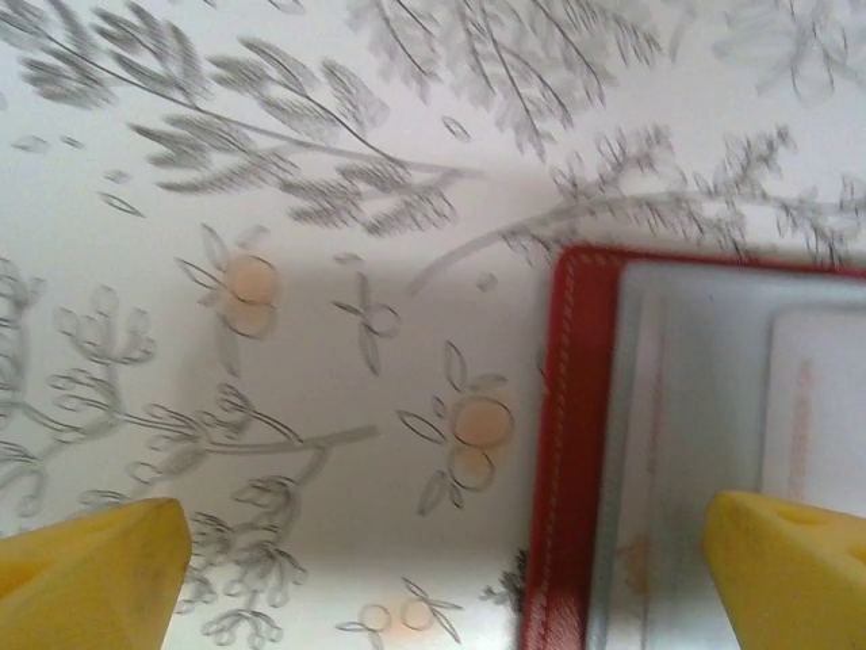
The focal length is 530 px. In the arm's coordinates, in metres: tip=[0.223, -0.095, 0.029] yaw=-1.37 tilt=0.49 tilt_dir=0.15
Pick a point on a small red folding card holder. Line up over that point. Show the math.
Small red folding card holder: at (575, 447)
Spot straight below the gripper: (444, 489)
Gap right in the picture ≈ 0.028 m
Gap up in the picture ≈ 0.010 m
Picture right, in the arm's axes = (cos(yaw), sin(yaw)) = (cos(-1.37), sin(-1.37)) = (0.199, -0.980)
Picture up, in the arm's axes = (-sin(yaw), cos(yaw)) = (0.980, 0.199)
Move = gap right · picture right + gap up · picture up = 0.028 · (0.199, -0.980) + 0.010 · (0.980, 0.199) = (0.015, -0.025) m
Target = tip + move = (0.223, -0.095) + (0.015, -0.025) = (0.238, -0.120) m
Length of the move = √(0.015² + (-0.025)²) = 0.029 m
Already lined up (within 0.02 m)? 0.029 ≥ 0.02, so no
